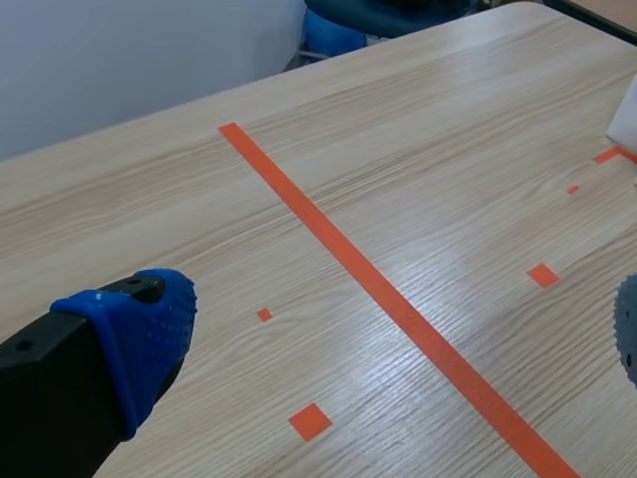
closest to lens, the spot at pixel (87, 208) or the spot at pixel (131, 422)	The spot at pixel (131, 422).
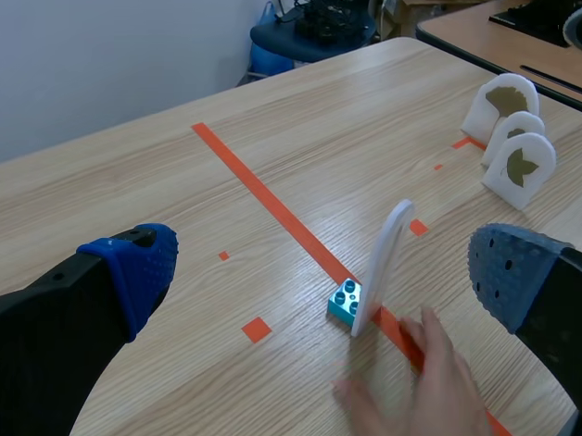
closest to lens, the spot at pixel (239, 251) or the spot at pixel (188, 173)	The spot at pixel (239, 251).
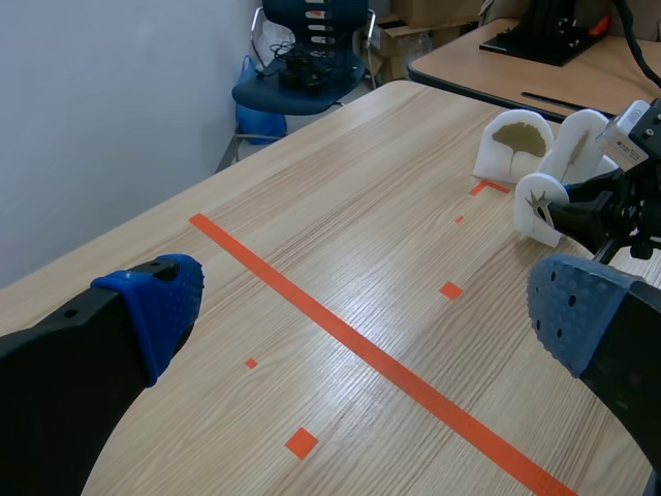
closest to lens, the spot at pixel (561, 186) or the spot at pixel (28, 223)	The spot at pixel (561, 186).
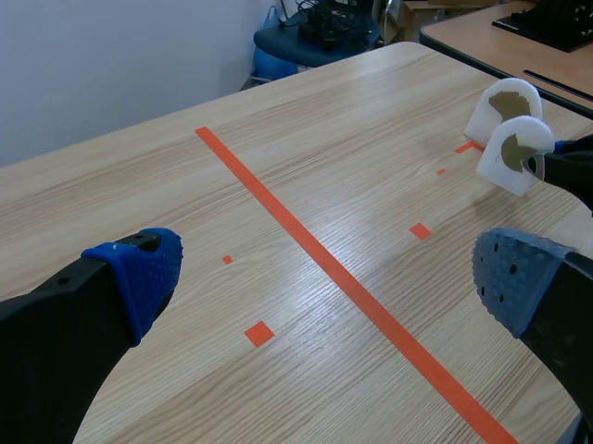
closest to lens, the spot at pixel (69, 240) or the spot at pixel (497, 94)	The spot at pixel (69, 240).
